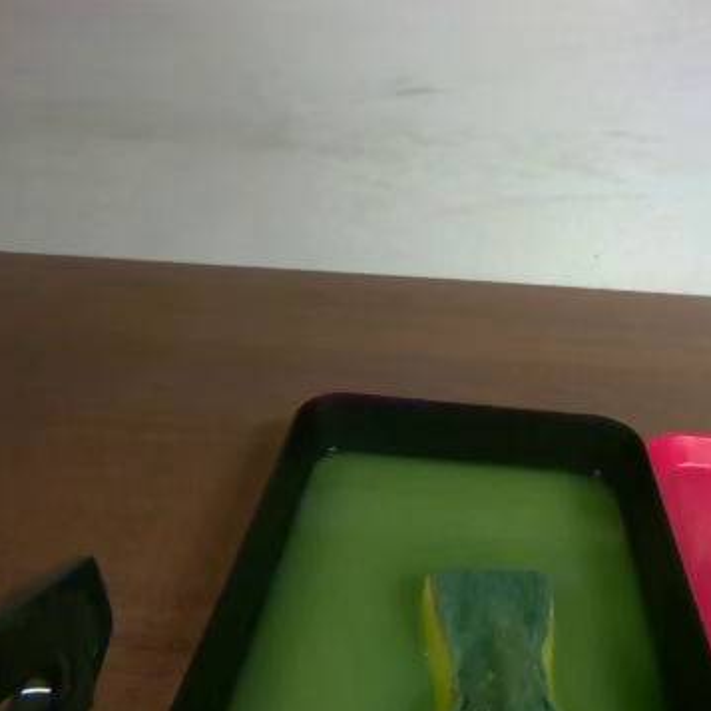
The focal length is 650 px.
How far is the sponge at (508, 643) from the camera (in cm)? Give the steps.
Real span ~ 4.8 cm
Edge pixels: (429, 649), (552, 640)
Span in pixels = sqrt((552 - 429)**2 + (649 - 640)**2) = 123 px
Distance = focal length * real span / span in pixels = 650 * 4.8 / 123 = 25.4 cm
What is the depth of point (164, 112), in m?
0.558
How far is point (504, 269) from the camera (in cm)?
62.0
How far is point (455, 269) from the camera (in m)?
0.622
